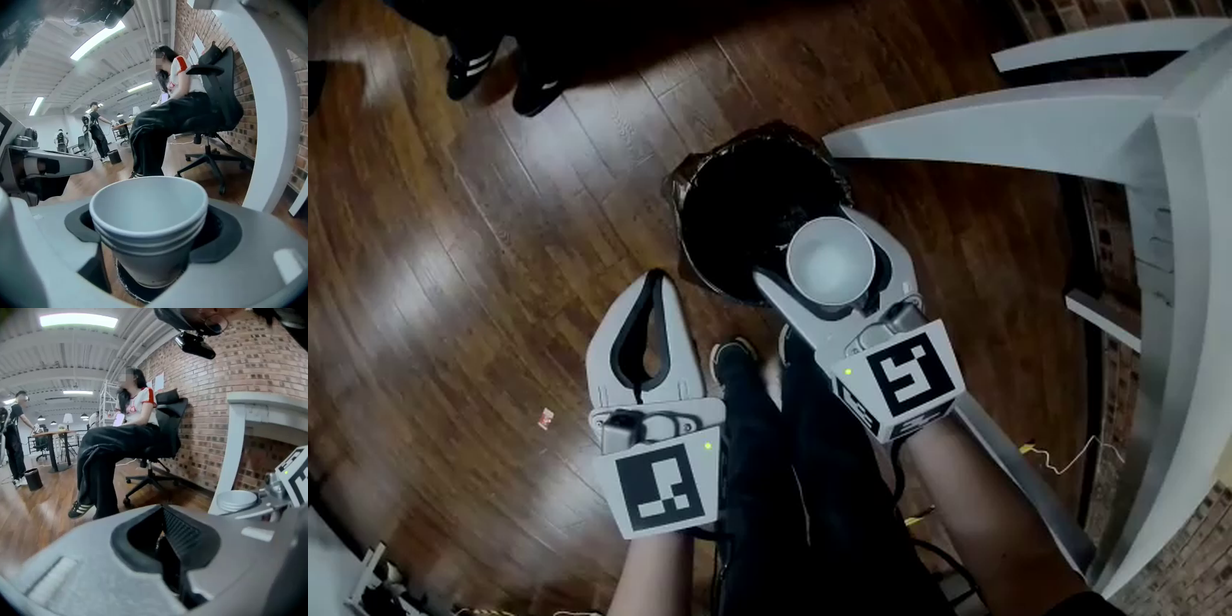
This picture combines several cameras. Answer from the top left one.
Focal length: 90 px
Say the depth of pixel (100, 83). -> ~105.5 inches
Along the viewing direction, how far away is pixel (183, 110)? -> ~18.6 inches
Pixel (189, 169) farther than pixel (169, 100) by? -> ~15.2 inches
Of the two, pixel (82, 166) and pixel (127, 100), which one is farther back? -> pixel (127, 100)
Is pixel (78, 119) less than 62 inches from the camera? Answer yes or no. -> no
